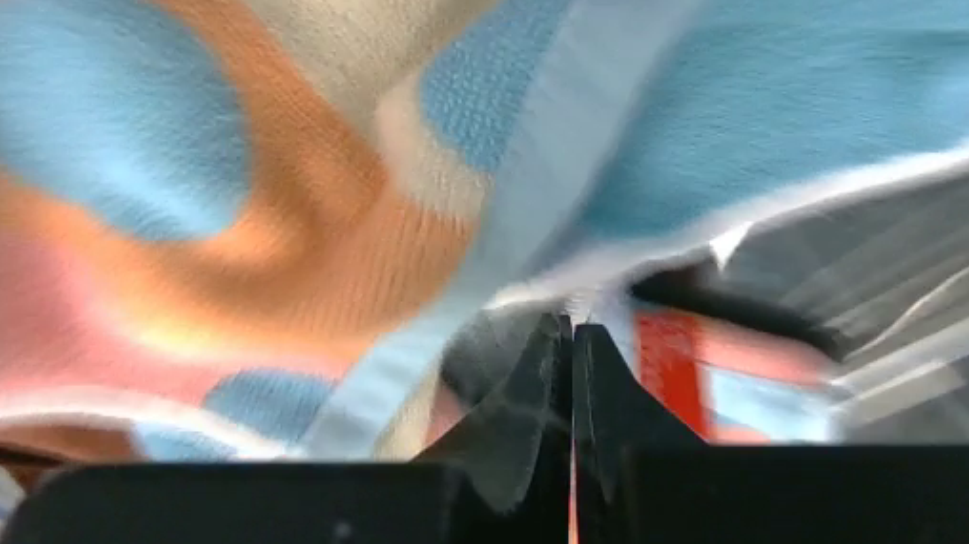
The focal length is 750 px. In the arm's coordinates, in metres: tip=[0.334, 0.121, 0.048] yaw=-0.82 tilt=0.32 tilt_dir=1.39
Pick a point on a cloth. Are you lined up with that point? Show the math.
Cloth: pixel (361, 69)
Going straight down, the gripper lands at: (581, 307)
Error right in the image ≈ -0.036 m
Error up in the image ≈ 0.053 m
Image right, in the arm's axes = (cos(yaw), sin(yaw)) = (cos(-0.82), sin(-0.82)) = (0.682, -0.731)
Image up, in the arm's axes = (-sin(yaw), cos(yaw)) = (0.731, 0.682)
Move = error right × image right + error up × image up = -0.036 × (0.682, -0.731) + 0.053 × (0.731, 0.682) = (0.014, 0.062) m
Target = tip + move = (0.334, 0.121) + (0.014, 0.062) = (0.348, 0.183) m
Distance to move = √(0.014² + 0.062²) = 0.064 m
Lined up (within 0.02 m)? 0.064 ≥ 0.02, so no
